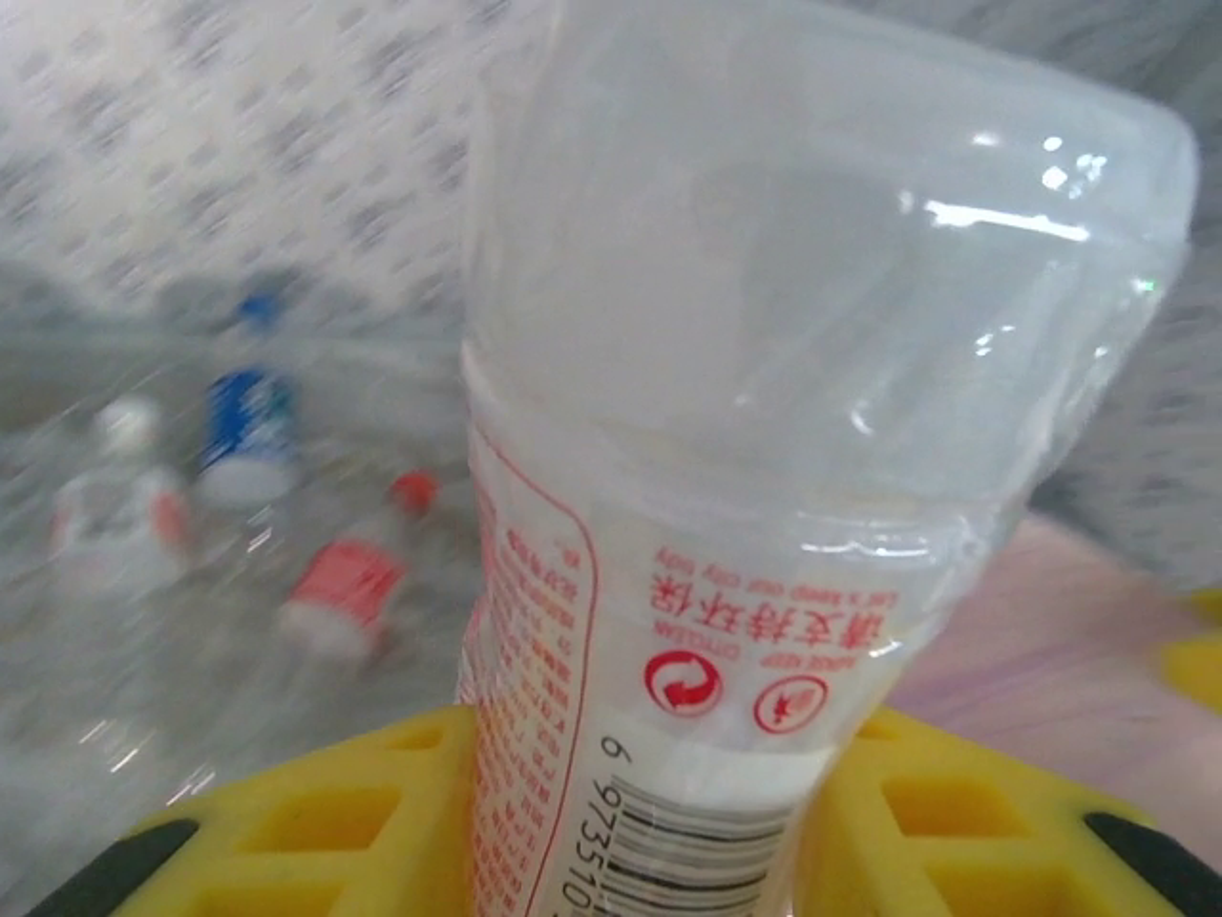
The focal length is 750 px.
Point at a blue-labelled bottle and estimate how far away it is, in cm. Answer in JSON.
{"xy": [252, 467], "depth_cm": 48.6}
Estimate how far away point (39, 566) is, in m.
0.45
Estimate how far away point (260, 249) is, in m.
0.58
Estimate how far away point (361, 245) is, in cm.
61.1
